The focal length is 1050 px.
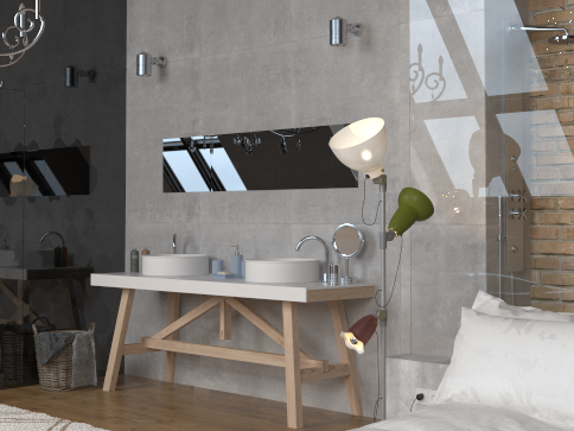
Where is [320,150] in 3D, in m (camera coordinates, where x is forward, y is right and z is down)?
(6.32, 0.20, -0.39)

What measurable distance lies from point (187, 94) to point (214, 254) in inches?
44.5

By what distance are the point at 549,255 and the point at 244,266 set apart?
2.46 meters

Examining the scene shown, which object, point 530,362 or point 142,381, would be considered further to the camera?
point 142,381

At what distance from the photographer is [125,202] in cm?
774

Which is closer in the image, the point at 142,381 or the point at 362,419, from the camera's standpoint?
the point at 362,419

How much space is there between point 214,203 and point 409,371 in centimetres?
261

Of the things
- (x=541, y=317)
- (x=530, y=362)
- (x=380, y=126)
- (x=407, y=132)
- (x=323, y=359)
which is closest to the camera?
(x=530, y=362)

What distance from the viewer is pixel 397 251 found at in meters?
5.90

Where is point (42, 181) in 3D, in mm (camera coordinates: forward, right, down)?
(7257, -1683, -238)

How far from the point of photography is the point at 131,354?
7.68 metres

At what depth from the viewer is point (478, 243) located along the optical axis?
4.75 meters

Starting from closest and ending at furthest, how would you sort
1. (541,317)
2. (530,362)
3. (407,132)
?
(530,362)
(541,317)
(407,132)

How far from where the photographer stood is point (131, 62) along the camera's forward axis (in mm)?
7706

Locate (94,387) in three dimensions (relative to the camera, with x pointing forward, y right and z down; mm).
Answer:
(7125, -1292, 1151)

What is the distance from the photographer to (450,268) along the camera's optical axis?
487 centimetres

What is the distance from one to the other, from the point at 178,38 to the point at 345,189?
75.2 inches

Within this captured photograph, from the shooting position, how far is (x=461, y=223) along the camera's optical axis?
482cm

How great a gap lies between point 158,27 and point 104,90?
0.61m

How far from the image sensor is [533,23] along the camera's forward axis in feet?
14.9

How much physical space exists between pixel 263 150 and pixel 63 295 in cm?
185

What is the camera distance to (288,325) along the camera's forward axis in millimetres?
5843
